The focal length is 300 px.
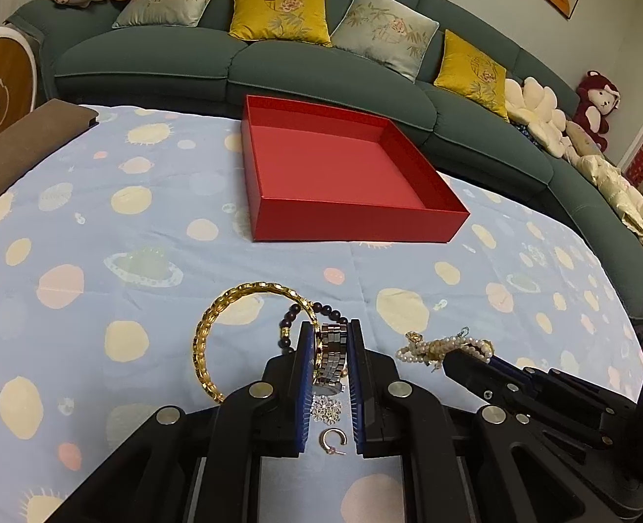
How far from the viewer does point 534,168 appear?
102.9 cm

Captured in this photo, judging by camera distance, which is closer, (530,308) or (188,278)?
(188,278)

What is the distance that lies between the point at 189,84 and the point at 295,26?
20.26 inches

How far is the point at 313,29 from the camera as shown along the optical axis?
0.96m

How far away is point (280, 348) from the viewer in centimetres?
21.0

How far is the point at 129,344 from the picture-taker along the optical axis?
0.572 feet

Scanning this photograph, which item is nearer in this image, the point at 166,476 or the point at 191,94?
the point at 166,476

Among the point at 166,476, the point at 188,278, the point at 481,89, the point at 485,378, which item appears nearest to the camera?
the point at 166,476

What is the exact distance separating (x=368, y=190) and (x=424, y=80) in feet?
3.81

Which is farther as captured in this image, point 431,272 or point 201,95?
point 201,95

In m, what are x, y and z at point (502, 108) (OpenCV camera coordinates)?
(0.863, -0.732, 1.136)

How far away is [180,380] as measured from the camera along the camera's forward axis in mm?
172

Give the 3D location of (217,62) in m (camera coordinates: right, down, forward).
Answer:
(-0.322, -0.597, 0.739)

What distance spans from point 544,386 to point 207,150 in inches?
16.04

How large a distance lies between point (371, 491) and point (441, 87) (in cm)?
143.4

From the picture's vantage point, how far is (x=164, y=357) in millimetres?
178

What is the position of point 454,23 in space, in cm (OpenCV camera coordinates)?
(68.2, -124.2, 110.8)

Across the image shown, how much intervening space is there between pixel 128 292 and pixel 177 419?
0.577 feet

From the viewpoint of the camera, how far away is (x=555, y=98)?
50.43 inches

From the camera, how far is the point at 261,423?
0.07m

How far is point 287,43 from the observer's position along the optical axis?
0.91 metres

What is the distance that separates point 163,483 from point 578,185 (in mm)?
1575

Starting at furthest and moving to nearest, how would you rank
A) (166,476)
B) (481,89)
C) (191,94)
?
(481,89), (191,94), (166,476)
